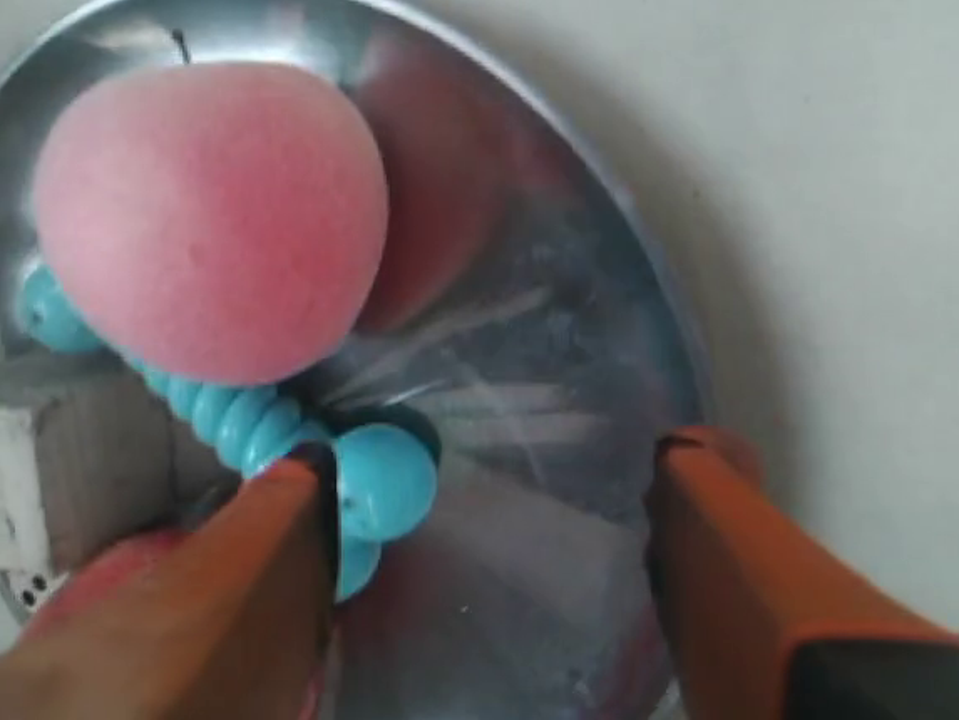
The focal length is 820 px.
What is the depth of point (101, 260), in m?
0.17
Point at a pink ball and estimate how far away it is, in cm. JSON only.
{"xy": [210, 196], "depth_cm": 16.5}
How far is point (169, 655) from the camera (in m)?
0.07
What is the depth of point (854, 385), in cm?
19.2
